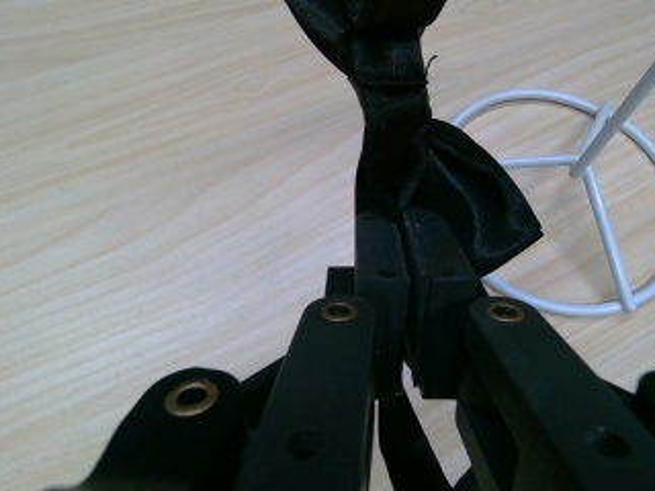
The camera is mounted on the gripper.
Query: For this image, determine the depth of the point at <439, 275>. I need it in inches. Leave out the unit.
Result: 3.3
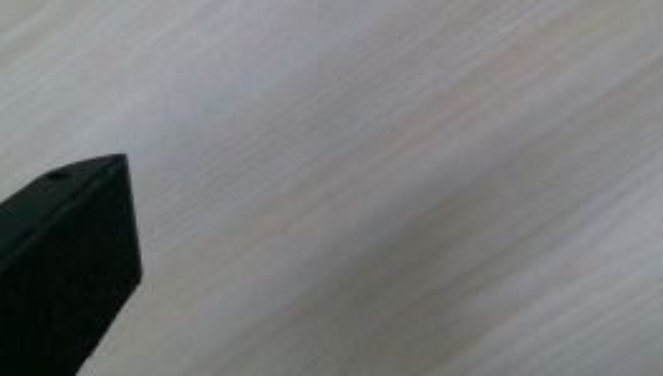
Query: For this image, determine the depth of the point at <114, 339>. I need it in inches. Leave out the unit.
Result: 6.6
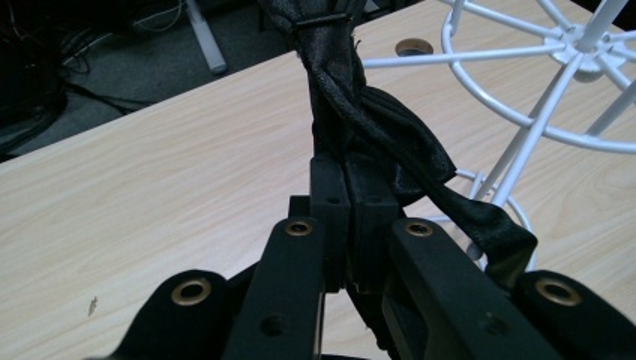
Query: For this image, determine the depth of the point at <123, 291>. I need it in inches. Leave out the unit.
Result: 11.2
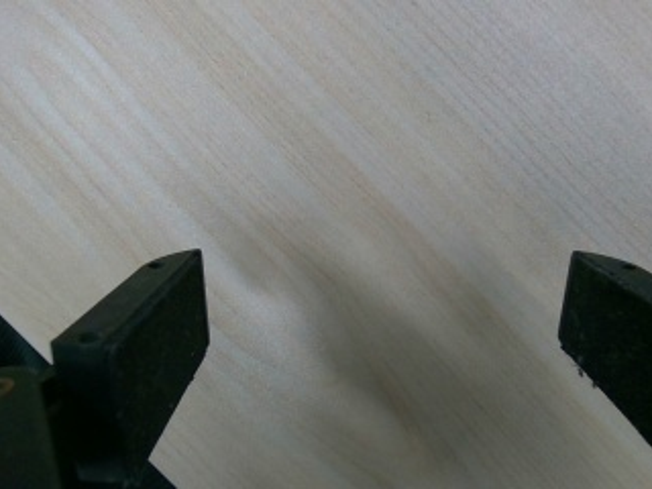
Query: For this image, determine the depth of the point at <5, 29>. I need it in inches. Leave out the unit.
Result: 4.9
